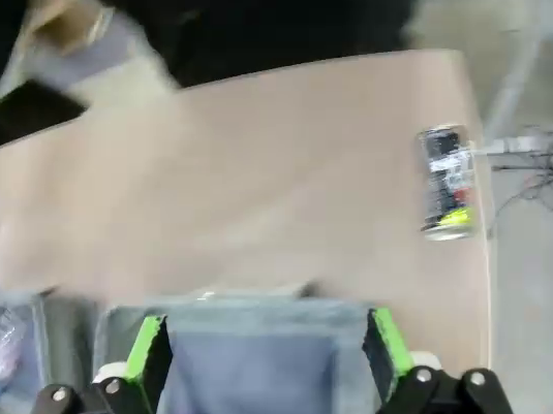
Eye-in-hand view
Operator: Let me know the depth of point (477,168). I need it in centimetres.
Robot: 37.9 cm
Operator: From the camera's point of view, is the dark can at (446,182) more than 60 cm away?
Robot: nope
Operator: How far off is point (507,222) from whoever took this picture in centimetres?
Robot: 111.3 cm
Operator: Okay, how far behind point (400,67) does point (462,59) sit in centimetres?
Robot: 92.6 cm
Operator: How much is the distance from point (400,67) to the dark can at (446,182) in centimetres?
Robot: 18.6 cm
Operator: Estimate the true distance between point (462,59) and point (194,16). I need it in centimetres.
Robot: 135.3 cm
